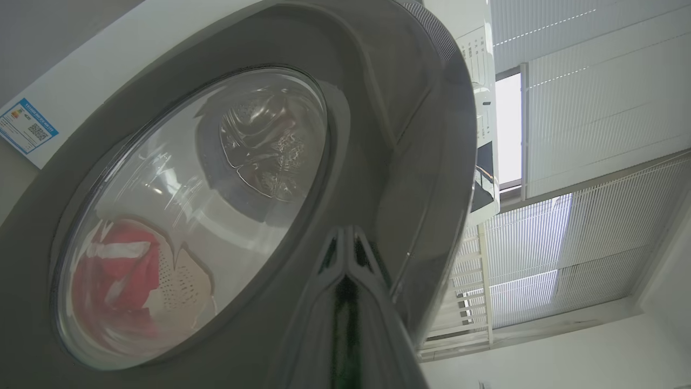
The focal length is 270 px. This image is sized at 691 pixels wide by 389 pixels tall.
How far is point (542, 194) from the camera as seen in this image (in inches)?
63.36

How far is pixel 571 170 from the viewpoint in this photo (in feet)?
4.99

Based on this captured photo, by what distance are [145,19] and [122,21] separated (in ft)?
0.11

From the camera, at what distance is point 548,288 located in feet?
6.57

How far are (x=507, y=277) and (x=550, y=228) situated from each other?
492 millimetres

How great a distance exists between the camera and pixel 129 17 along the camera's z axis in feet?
1.08

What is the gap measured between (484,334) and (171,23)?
9.158 ft

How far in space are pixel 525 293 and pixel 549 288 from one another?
182 millimetres

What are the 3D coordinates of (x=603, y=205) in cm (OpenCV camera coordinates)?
(162.7, 11.2, 159.9)

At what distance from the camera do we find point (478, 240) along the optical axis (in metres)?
1.70

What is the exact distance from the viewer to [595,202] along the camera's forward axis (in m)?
1.59

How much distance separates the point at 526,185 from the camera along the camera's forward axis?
1584mm

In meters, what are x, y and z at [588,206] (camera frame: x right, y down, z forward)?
(1.532, 0.122, 1.609)

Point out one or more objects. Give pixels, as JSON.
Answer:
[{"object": "washing machine door", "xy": [378, 135]}, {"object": "blue label", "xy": [27, 127]}, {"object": "red clothes", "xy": [119, 270]}]

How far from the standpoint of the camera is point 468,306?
206.2cm
